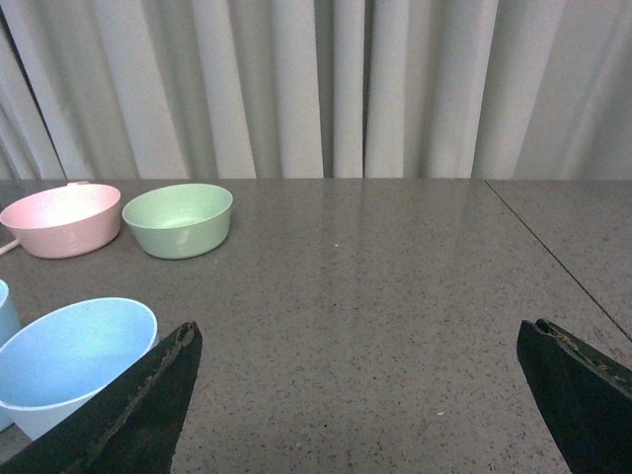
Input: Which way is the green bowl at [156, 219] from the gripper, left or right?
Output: left
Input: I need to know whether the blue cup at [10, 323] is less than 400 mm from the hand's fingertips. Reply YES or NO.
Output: YES
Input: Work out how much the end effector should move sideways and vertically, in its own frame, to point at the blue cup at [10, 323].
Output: left 198 mm, down 94 mm
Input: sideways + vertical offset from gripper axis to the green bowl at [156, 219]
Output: left 205 mm, down 147 mm
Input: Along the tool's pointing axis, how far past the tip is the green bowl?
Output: about 351 mm
